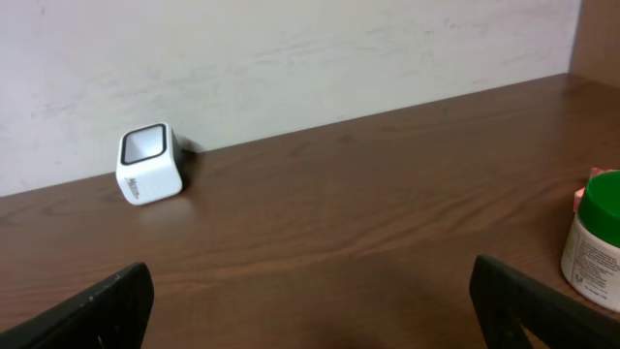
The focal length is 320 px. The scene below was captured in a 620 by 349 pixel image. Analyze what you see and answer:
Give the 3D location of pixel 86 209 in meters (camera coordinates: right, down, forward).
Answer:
(-0.369, 0.061, 0.521)

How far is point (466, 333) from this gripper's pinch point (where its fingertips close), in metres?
0.204

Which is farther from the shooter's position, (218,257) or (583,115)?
(583,115)

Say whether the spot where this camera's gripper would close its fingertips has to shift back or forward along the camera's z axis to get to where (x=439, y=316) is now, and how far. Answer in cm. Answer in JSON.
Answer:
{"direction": "forward", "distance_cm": 15.5}

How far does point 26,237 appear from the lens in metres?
0.480

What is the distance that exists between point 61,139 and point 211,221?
0.400 meters

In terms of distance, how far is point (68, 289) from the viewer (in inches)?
14.31

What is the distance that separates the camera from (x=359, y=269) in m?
0.306

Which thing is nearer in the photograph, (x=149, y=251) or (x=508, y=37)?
(x=149, y=251)

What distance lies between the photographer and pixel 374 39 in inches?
21.65

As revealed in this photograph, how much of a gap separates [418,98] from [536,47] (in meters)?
0.231

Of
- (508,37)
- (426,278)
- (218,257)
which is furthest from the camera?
(508,37)

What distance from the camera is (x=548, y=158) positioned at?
1.292ft

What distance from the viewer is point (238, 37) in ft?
1.739

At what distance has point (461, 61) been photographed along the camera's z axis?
1.909 feet

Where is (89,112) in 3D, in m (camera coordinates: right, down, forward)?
(-0.399, -0.110, 0.571)

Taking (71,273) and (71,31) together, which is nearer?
(71,273)

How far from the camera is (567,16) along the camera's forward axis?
1.828ft

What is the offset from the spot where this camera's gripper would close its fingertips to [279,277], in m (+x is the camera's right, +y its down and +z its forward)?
(-0.028, 0.070, 0.221)

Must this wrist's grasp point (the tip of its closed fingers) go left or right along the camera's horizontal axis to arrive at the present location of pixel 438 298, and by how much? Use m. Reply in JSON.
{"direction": "right", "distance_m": 0.111}

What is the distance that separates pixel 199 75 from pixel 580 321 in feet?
1.926

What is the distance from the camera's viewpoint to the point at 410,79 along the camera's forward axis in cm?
59.0

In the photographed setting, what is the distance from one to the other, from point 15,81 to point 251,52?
1.338 feet

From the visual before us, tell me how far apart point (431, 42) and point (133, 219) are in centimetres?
57.7

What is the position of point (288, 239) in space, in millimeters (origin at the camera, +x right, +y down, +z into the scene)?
(-22, 77, 361)

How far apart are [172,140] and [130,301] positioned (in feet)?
1.569

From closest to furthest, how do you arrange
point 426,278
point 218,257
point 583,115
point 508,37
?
point 426,278, point 218,257, point 583,115, point 508,37
